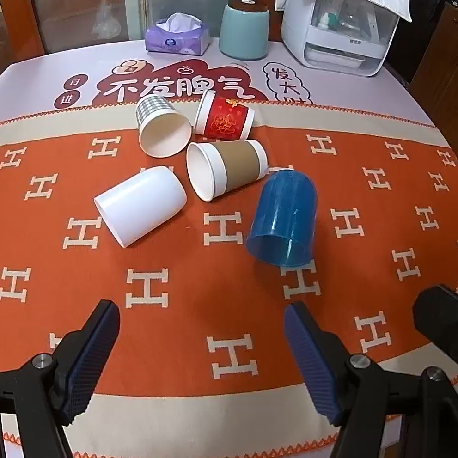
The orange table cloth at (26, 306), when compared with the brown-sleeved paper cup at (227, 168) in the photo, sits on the left.
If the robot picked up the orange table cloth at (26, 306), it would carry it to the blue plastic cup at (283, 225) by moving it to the right in the frame.
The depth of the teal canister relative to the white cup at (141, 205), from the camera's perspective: farther.
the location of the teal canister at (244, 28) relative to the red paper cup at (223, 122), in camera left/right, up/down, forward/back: 5.9 cm to the right, 28.0 cm up and 12.2 cm forward
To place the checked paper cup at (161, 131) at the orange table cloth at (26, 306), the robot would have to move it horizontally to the left in the image.
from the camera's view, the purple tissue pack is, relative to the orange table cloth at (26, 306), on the right.
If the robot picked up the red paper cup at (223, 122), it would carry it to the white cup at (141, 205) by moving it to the left in the frame.
